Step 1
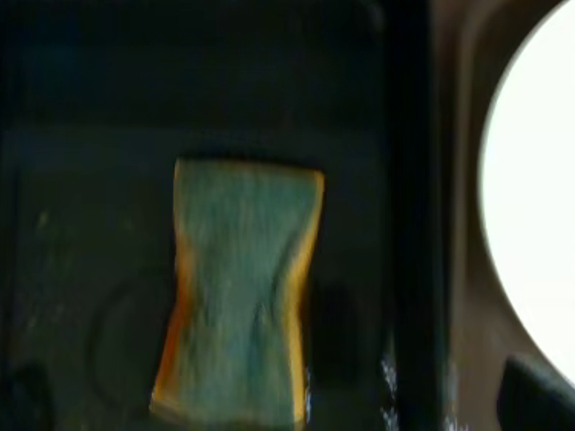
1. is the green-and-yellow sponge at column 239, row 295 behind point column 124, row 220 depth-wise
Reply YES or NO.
NO
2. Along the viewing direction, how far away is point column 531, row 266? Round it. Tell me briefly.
Roughly 20cm from the viewpoint.
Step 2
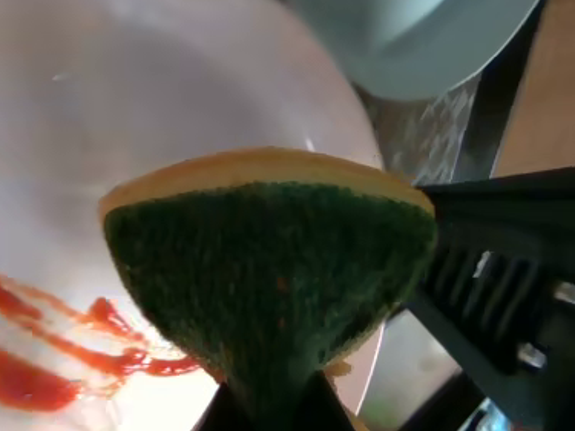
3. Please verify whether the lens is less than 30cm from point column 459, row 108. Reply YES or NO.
YES
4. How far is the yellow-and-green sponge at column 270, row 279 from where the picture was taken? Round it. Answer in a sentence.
It's roughly 7cm from the lens.
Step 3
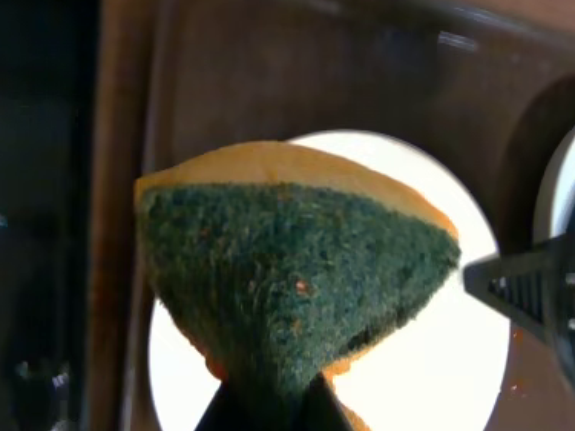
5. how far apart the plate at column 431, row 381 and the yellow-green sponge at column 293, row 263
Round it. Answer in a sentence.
It's about 23cm.
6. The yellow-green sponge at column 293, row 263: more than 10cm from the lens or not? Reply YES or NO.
NO
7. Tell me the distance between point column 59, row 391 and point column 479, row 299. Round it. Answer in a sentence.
I get 21cm.
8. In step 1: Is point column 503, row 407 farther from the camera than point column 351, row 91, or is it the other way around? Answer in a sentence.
That would be point column 351, row 91.
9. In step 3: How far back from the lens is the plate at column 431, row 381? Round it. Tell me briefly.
27cm from the camera.
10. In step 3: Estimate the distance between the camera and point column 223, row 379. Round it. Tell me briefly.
Depth: 8cm.
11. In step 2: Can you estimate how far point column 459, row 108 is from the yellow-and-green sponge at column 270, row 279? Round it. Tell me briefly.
Looks like 19cm.
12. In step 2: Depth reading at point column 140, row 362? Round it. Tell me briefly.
Close to 15cm.
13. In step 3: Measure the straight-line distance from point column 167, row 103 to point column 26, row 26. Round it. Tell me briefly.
Estimated: 6cm.
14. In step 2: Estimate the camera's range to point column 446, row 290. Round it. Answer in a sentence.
I'd estimate 14cm.
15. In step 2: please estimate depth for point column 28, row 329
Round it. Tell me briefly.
Estimated at 12cm.
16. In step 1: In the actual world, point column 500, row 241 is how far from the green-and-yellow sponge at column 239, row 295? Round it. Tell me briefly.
Looks like 10cm.
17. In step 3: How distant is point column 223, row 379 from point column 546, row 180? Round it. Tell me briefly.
Straight line: 29cm.
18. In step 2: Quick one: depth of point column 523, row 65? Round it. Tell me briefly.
Around 27cm.
